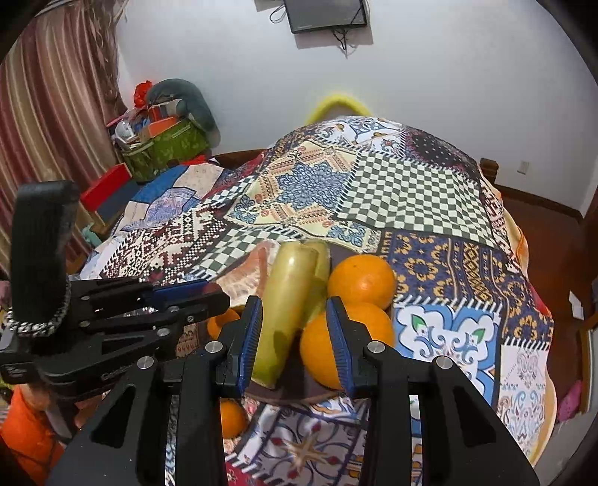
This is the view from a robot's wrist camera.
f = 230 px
* **depth at the spot at pixel (365, 286) (inches):** 7.0
* **Euclidean distance the spot at pixel (347, 433) to the spot at pixel (330, 124) (inches):** 21.5
* **the spot at pixel (118, 162) distance from the spot at pixel (310, 307) (inches):** 74.8
